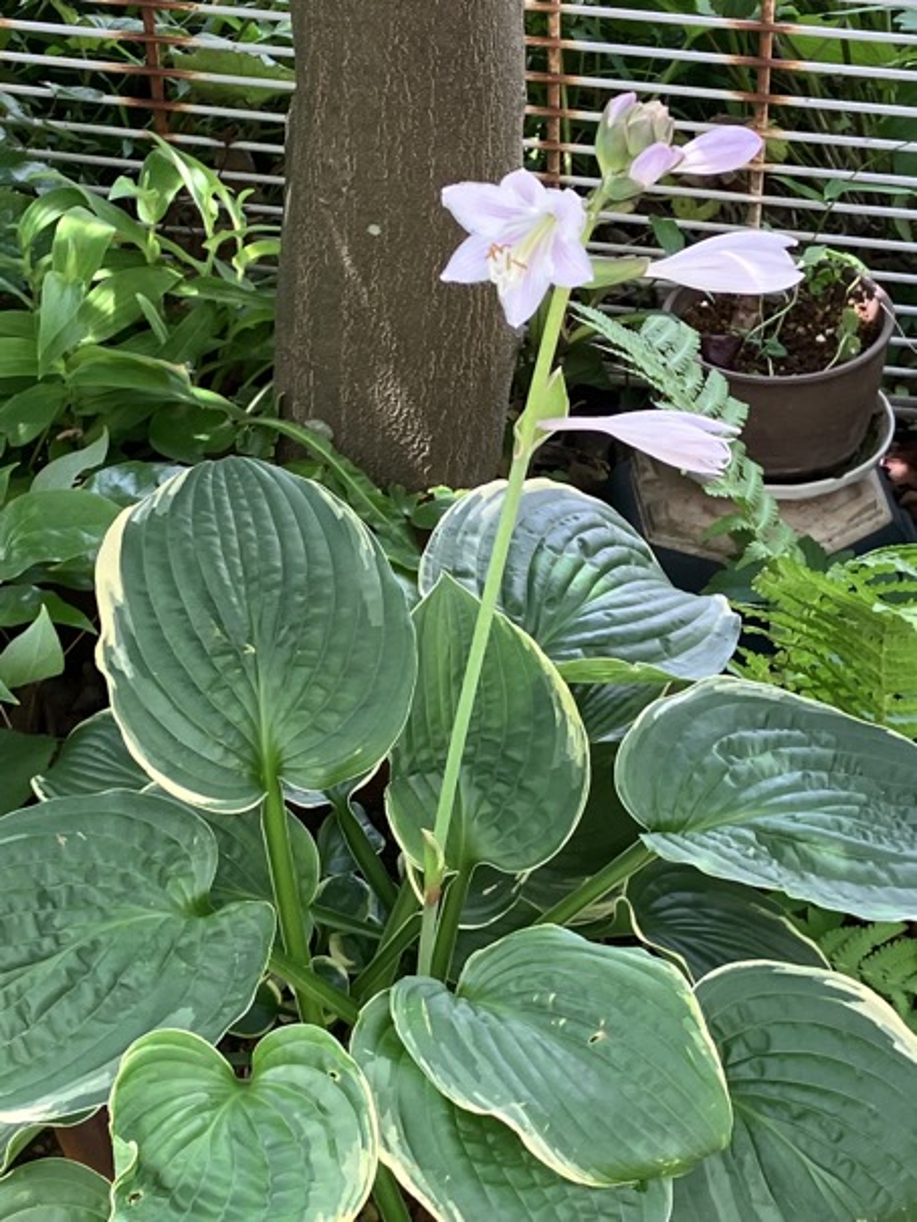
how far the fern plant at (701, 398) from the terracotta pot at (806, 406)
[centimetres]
I get 23.5 centimetres.
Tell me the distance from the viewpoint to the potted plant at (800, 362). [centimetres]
Looks like 143.0 centimetres.
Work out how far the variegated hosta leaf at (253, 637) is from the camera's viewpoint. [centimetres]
Estimated at 93.3 centimetres.
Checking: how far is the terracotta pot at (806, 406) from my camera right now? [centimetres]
It's 140.0 centimetres away.
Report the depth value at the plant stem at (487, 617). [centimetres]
Its depth is about 83.3 centimetres.
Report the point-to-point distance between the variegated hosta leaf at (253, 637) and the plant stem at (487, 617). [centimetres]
Somewhere around 13.9 centimetres.
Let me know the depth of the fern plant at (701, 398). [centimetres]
It's about 118.3 centimetres away.
